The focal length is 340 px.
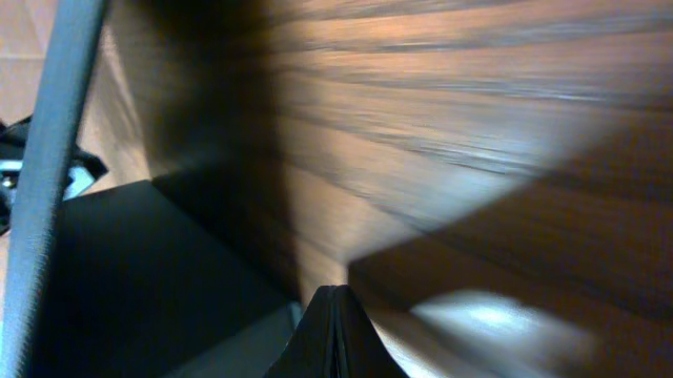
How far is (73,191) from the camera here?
0.826 feet

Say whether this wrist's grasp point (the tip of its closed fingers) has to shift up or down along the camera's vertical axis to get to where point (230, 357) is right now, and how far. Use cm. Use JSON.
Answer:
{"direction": "down", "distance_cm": 1.9}

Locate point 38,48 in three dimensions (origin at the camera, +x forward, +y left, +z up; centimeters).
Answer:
(74.5, 65.0, 30.6)

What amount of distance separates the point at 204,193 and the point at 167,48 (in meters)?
0.070

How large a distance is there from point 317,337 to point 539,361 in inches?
1.58

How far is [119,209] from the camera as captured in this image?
216 millimetres

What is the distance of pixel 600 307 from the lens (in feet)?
0.163

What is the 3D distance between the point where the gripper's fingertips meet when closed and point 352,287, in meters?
0.009

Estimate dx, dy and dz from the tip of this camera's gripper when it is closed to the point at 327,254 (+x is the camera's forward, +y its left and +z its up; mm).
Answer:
(8, 2, 15)

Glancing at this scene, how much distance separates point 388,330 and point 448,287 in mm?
28

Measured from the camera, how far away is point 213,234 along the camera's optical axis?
7.03 inches

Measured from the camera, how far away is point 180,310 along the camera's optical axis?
0.120 m

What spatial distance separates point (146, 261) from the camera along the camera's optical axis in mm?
153

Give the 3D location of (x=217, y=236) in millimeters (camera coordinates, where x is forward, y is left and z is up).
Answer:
(175, 60, -25)

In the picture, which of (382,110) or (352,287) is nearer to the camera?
(382,110)

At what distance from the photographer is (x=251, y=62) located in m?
0.103

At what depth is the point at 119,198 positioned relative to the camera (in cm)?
23.5

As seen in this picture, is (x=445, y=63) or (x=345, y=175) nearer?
(x=445, y=63)

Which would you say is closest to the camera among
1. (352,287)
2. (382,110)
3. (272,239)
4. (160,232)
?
(382,110)

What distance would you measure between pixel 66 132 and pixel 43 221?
0.021m

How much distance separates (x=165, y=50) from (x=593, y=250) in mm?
174

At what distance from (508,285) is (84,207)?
0.255 m

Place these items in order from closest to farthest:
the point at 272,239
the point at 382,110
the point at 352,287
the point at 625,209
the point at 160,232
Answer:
the point at 625,209 < the point at 382,110 < the point at 352,287 < the point at 272,239 < the point at 160,232

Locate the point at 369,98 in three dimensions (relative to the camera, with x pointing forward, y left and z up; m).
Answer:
(0.072, -0.008, 0.019)

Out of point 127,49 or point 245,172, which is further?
point 127,49

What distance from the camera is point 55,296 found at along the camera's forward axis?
0.435ft

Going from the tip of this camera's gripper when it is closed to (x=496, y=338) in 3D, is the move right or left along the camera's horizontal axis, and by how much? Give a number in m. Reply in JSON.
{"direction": "right", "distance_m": 0.032}
